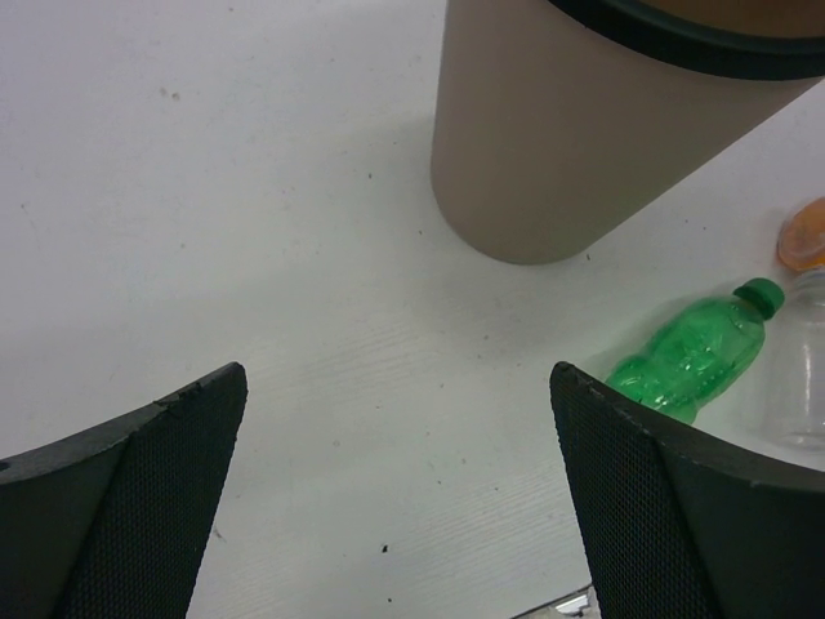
- The orange cap - right of the hand or not?
= Yes
- How far is the green bottle laterally from where the fingertips are? Use centimetres. Digits only. Use signs: + is right.
= 19.5
- What's the fingertip-to-target distance if the target is the bin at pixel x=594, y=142? Use centimetres. Digits only.
= 14.9
